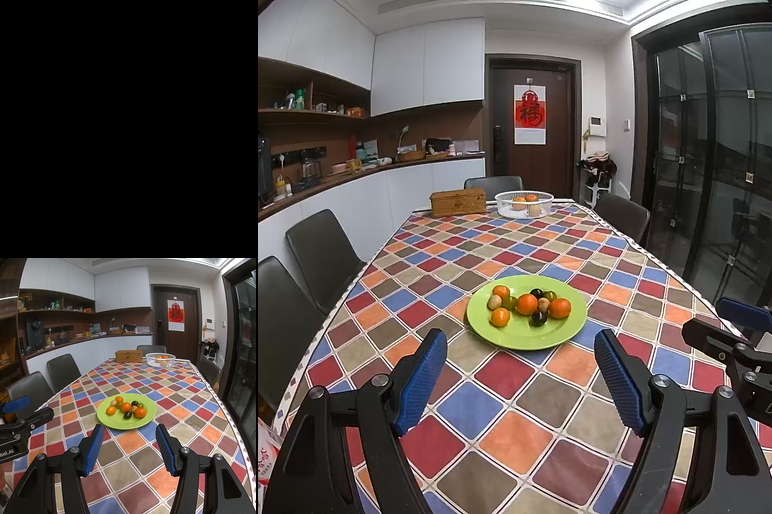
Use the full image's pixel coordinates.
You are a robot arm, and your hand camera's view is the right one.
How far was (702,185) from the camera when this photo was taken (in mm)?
1177

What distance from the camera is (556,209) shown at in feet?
3.754

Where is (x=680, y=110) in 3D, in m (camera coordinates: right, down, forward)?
(1.215, -1.120, 1.254)

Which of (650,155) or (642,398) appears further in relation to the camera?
(650,155)

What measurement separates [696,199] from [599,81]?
64.72 inches

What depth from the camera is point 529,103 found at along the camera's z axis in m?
2.181

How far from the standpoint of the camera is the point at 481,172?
6.611 feet

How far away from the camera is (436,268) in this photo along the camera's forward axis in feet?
2.054

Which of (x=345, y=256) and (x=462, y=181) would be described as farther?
(x=462, y=181)

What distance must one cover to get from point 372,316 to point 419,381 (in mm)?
444

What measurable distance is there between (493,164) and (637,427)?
98.79 inches

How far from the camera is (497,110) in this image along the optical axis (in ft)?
7.161

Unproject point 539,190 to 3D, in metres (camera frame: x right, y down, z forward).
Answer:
(0.265, -0.737, 2.612)

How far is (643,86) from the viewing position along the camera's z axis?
1462mm

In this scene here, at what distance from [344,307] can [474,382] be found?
380 millimetres

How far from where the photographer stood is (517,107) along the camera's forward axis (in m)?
2.197

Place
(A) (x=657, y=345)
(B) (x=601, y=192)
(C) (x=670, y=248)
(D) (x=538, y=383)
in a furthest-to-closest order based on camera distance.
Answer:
1. (B) (x=601, y=192)
2. (C) (x=670, y=248)
3. (A) (x=657, y=345)
4. (D) (x=538, y=383)
